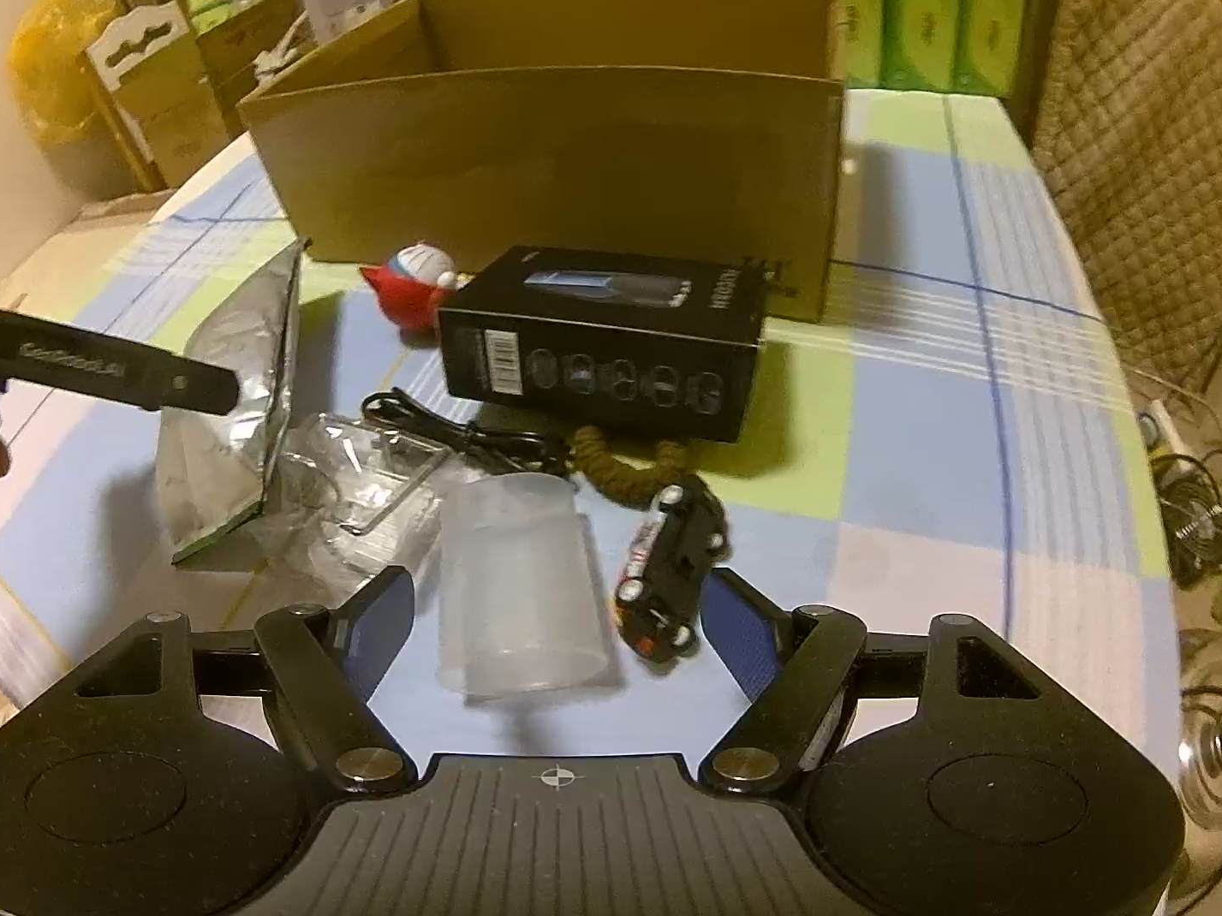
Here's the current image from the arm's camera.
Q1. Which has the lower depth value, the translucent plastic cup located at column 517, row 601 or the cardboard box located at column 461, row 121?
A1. translucent plastic cup

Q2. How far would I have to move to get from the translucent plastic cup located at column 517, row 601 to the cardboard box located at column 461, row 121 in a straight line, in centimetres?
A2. 21.8

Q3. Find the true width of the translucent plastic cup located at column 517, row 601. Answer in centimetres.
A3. 5.2

